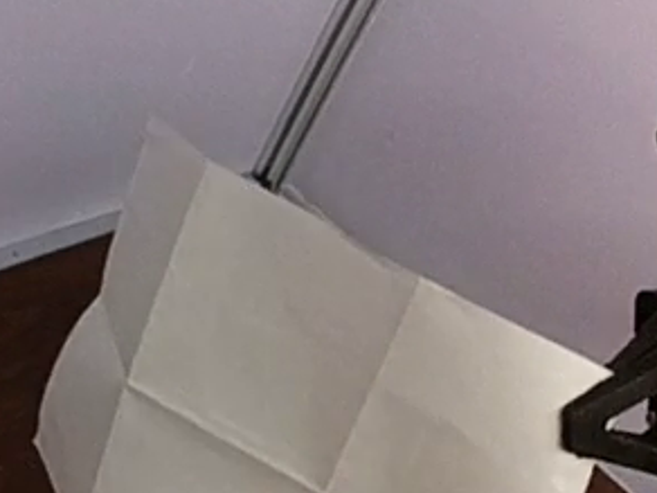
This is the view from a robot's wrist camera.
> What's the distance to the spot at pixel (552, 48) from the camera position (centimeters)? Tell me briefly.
Maybe 70.7 centimeters.
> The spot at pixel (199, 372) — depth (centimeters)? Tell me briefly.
Around 25.9 centimeters.
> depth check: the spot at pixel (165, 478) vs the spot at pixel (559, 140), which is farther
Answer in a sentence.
The spot at pixel (559, 140) is the farther one.
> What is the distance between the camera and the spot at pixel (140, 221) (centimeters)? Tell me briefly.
About 27.7 centimeters.
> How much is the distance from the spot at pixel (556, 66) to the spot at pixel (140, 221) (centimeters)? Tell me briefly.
Roughly 54.7 centimeters in a straight line.
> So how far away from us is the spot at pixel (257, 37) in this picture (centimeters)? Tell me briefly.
About 71.1 centimeters.
